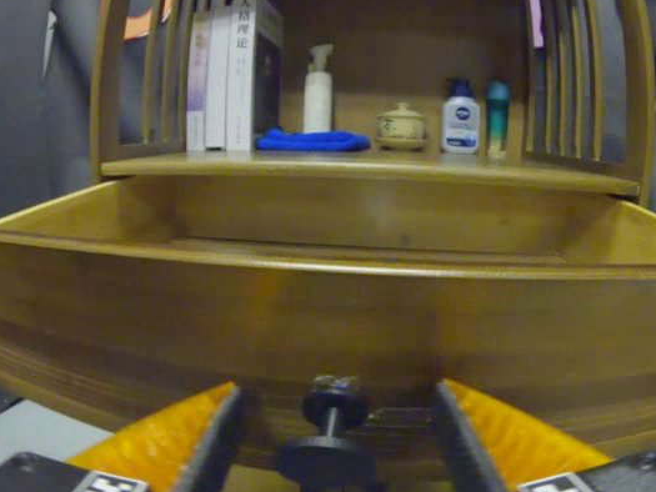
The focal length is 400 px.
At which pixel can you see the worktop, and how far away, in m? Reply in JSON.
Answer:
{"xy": [367, 171], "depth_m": 0.343}

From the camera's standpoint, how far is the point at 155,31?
42.3 centimetres

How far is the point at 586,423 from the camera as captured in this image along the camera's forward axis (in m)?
0.145

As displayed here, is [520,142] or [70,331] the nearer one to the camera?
[70,331]

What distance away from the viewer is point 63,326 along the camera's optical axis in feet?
0.529

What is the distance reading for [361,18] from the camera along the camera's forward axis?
1.932 feet

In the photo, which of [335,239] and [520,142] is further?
[520,142]

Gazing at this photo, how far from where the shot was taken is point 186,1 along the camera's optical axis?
48.1 centimetres

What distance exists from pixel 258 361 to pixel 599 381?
0.145m

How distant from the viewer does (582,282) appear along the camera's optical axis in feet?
0.393

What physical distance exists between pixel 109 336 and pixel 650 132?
17.11 inches

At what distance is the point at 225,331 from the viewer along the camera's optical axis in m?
0.145

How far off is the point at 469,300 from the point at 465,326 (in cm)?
1.2

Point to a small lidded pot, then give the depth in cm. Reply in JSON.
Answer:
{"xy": [400, 127], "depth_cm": 58.3}

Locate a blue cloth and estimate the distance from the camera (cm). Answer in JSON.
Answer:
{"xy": [311, 140], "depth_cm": 54.3}

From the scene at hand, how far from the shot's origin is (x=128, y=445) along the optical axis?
9.3cm

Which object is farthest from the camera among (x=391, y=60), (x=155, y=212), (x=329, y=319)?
(x=391, y=60)

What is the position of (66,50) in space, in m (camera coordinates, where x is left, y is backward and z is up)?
(0.777, -0.845, 0.638)

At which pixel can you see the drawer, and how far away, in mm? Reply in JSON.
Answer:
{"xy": [362, 327], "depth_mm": 137}

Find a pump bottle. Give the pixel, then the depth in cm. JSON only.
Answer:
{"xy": [318, 91], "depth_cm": 59.9}

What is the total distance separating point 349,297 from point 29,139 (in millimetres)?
1211

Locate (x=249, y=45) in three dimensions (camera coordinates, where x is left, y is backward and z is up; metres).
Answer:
(0.116, -0.498, 0.325)
